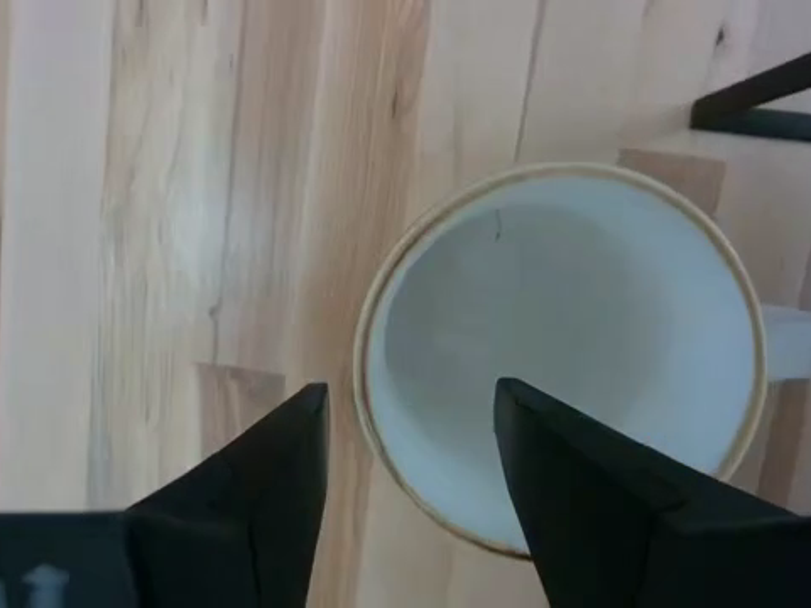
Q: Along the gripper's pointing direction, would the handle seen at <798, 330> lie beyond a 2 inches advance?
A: Yep
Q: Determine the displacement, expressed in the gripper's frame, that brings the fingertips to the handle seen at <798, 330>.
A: 183 millimeters right; 35 millimeters down; 126 millimeters forward
